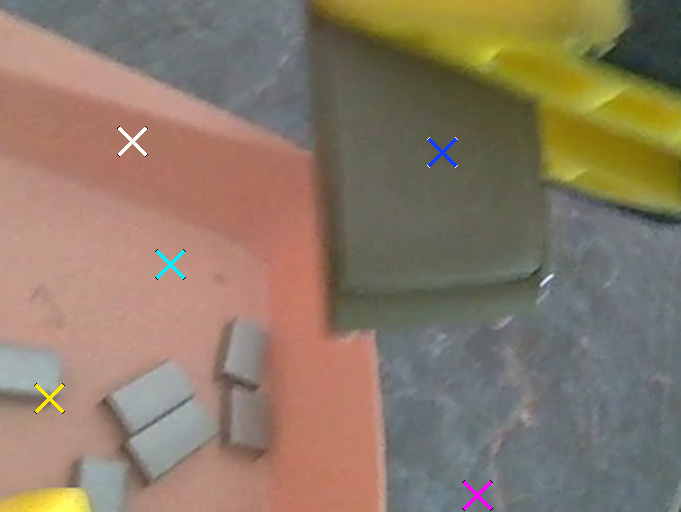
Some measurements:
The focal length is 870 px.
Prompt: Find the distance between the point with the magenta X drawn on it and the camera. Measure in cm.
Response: Looks like 30.1 cm.

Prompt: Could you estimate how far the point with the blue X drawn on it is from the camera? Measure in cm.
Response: 9.8 cm or so.

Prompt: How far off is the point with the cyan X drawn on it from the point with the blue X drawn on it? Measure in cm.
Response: 18.4 cm

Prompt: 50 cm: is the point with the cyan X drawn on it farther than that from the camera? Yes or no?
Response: No.

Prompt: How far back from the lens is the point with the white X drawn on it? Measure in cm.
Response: It's roughly 25.8 cm from the lens.

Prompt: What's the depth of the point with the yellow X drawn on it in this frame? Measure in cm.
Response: The camera is 22.3 cm from the point with the yellow X drawn on it.

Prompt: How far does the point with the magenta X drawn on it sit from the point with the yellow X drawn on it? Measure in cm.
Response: 15.1 cm

